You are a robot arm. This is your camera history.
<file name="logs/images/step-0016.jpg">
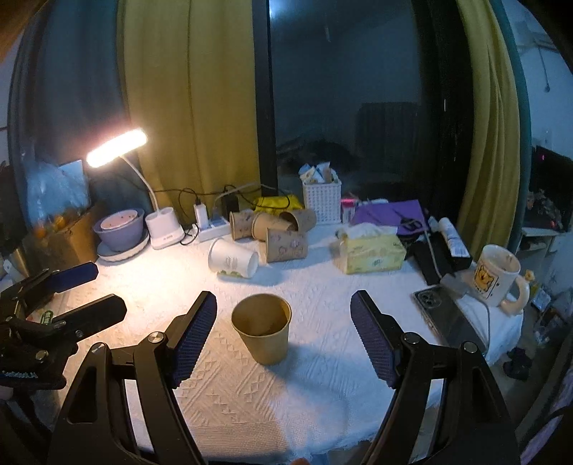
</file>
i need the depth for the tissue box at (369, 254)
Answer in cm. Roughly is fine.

Close to 38cm.

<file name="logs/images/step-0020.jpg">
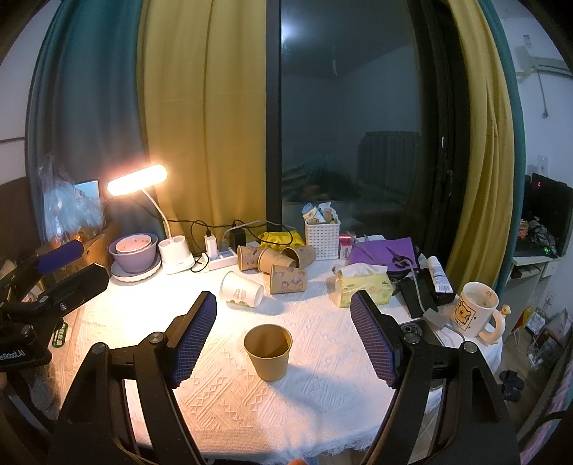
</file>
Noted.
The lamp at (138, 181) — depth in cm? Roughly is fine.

Depth: 41cm.

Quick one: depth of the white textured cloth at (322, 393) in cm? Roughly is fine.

Roughly 27cm.

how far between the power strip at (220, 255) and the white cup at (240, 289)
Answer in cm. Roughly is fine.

roughly 22cm

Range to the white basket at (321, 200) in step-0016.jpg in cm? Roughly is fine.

57cm.

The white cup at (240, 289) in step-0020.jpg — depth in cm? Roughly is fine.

Maybe 45cm.

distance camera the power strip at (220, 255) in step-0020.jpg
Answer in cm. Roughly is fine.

64cm.

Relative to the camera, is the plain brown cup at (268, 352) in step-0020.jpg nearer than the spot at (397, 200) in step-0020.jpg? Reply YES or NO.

YES

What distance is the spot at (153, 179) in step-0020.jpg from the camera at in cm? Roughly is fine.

Maybe 43cm.

